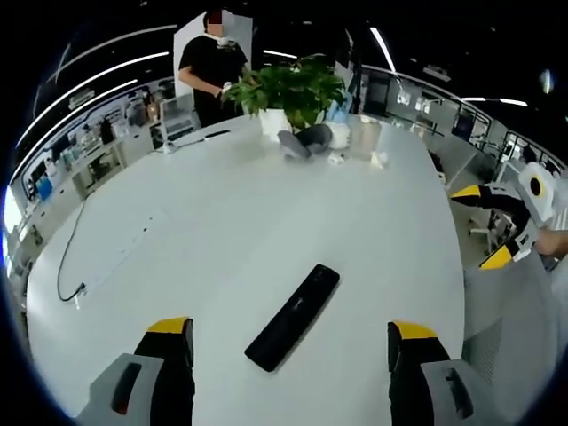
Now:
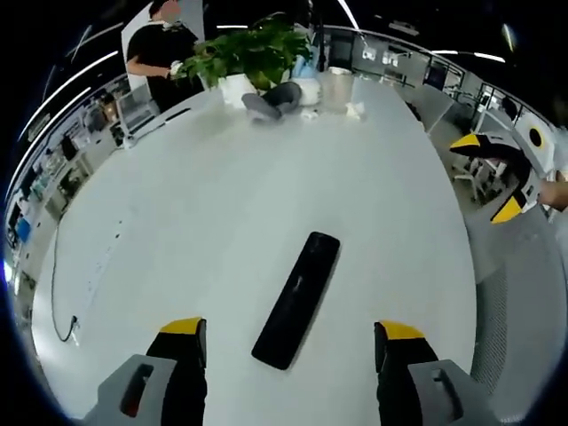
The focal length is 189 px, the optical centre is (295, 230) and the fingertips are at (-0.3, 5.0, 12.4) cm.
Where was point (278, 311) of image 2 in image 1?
[276, 322]
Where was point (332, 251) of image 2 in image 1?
[332, 282]
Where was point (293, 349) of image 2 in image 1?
[282, 355]
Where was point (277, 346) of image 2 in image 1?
[267, 350]
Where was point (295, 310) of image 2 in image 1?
[291, 324]
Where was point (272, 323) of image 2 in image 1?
[268, 331]
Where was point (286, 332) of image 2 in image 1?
[279, 340]
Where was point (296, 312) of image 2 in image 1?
[292, 326]
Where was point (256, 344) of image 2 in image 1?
[250, 346]
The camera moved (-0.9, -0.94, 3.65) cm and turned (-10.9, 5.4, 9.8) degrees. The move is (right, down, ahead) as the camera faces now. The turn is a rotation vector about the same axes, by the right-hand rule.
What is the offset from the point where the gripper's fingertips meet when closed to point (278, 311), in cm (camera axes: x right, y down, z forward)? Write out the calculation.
Match in image 1: (276, 322)
Lens distortion: too large to triangulate
Depth by eye ≈ 16.7 cm
Right of the camera ≈ -1.6 cm
Down from the camera ≈ 7.7 cm
From the fingertips = (right, down, depth) − fingertips = (-1.6, 7.7, 16.7) − (-0.3, 5.0, 12.4) = (-1.3, 2.7, 4.3) cm
Would the fingertips close on that exact spot? no
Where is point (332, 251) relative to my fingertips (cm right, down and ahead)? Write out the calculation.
Match in image 1: (332, 282)
Lens distortion: too large to triangulate
Depth by eye ≈ 20.3 cm
Right of the camera = (x − centre x) × depth ÷ focal length = (332 − 295) × 20.3 ÷ 189 = 4.0 cm
Down from the camera = (y − centre y) × depth ÷ focal length = (251 − 230) × 20.3 ÷ 189 = 2.3 cm
From the fingertips = (right, down, depth) − fingertips = (4.0, 2.3, 20.3) − (-0.3, 5.0, 12.4) = (4.3, -2.7, 7.9) cm
Would the fingertips close on that exact spot? no
